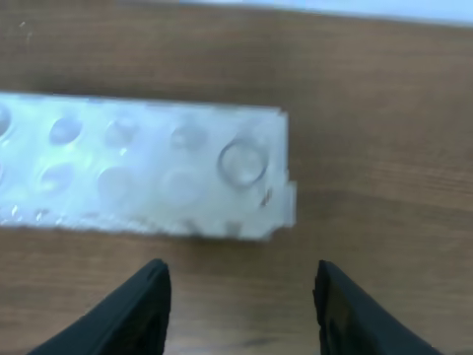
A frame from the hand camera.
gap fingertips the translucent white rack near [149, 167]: 73mm
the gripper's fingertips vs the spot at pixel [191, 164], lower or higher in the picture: lower
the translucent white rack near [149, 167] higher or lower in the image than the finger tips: higher
